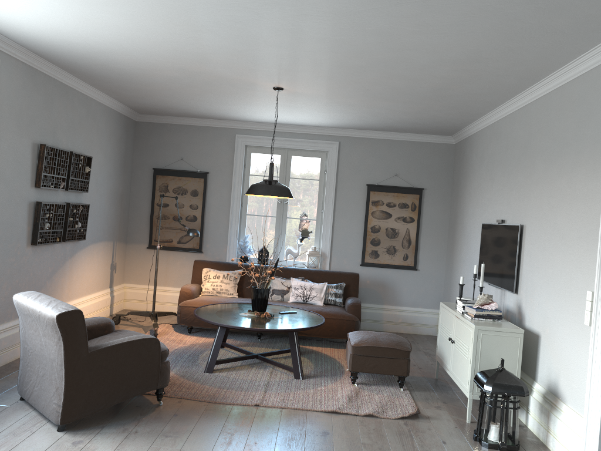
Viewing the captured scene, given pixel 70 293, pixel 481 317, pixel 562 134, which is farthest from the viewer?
pixel 70 293

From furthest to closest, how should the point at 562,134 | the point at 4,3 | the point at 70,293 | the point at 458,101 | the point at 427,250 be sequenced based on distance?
the point at 427,250 → the point at 70,293 → the point at 458,101 → the point at 562,134 → the point at 4,3

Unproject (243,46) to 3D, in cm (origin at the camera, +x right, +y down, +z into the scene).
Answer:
(-43, -132, 392)

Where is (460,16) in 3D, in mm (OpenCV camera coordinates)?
(941, -1208, 3063)

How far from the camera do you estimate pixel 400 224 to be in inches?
282

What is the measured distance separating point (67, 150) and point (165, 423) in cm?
307

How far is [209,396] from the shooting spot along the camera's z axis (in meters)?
4.14

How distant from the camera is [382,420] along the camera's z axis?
3955 millimetres

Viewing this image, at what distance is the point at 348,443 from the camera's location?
3492 millimetres

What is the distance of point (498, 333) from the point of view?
13.2 ft

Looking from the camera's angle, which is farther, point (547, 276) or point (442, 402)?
point (442, 402)

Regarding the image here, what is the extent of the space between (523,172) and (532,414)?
6.68ft

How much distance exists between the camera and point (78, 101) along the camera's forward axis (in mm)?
5620

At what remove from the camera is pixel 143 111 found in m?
7.00

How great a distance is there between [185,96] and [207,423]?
3.66 metres

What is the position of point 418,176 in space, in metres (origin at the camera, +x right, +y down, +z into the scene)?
(1.62, -0.63, 7.19)

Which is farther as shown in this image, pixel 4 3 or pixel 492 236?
pixel 492 236

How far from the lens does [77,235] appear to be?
572 centimetres

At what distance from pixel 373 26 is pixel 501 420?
2780 millimetres

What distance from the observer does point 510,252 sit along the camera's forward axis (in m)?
4.69

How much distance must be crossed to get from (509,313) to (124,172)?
510 cm

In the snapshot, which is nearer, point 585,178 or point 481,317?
point 585,178

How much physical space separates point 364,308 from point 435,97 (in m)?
3.25
